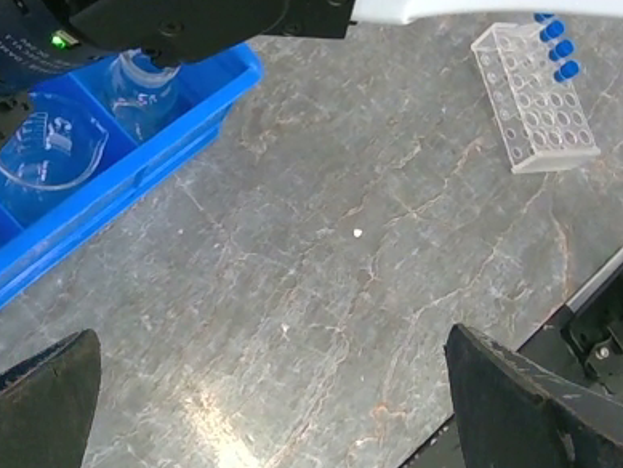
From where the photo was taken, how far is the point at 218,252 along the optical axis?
42.8cm

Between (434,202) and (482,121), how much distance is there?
0.108 meters

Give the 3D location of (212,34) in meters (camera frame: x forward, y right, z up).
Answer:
(0.161, -0.025, 0.051)

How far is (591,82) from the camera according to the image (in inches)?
26.11

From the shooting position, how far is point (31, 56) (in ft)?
0.617

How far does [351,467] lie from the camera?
415 millimetres

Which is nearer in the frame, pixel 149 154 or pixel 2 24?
pixel 2 24

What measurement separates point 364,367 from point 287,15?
1.043 ft

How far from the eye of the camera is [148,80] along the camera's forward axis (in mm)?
360

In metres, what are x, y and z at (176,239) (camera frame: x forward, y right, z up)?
(0.418, -0.091, -0.004)

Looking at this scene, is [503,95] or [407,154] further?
[503,95]

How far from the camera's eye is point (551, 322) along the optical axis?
530 millimetres

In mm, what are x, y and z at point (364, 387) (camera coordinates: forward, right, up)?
(439, 37, -108)

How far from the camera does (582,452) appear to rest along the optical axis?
0.084 metres

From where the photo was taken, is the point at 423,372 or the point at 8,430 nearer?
the point at 8,430

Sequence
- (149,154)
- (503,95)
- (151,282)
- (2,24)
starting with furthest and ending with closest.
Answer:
(503,95), (151,282), (149,154), (2,24)

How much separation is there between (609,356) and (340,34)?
0.454 metres

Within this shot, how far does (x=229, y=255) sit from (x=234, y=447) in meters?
0.127

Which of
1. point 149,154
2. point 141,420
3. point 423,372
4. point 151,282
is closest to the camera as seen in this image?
point 149,154

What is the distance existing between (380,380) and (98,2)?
0.350 meters

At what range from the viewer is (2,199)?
36.8 centimetres

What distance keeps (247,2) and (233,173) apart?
304 millimetres

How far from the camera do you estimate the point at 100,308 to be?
38.2cm
